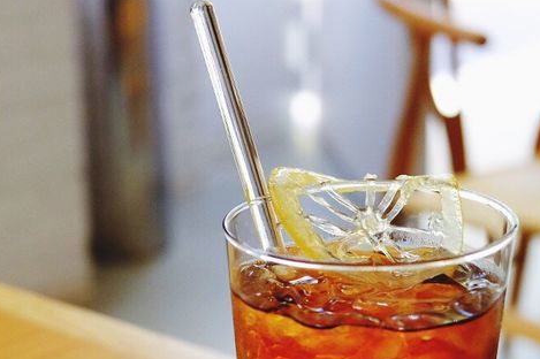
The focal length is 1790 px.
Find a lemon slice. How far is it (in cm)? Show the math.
Location: (295, 213)
Endpoints: (284, 167), (313, 260)
Span in pixels = √((313 - 284)² + (260 - 167)²) = 97 px
Real span ≈ 3.0 cm
Distance from the camera = focal length · real span / span in pixels = 1790 · 3.0 / 97 = 55.4 cm
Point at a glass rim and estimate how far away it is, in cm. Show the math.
Location: (379, 266)
Endpoints: (228, 243), (517, 234)
Span in pixels = √((517 - 228)² + (243 - 234)²) = 289 px
Real span ≈ 8.5 cm
Distance from the camera = focal length · real span / span in pixels = 1790 · 8.5 / 289 = 52.6 cm
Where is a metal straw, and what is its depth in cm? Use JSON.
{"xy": [235, 123], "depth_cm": 56.0}
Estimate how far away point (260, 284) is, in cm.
52.9
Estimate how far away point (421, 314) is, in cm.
51.6
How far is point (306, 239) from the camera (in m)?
0.551
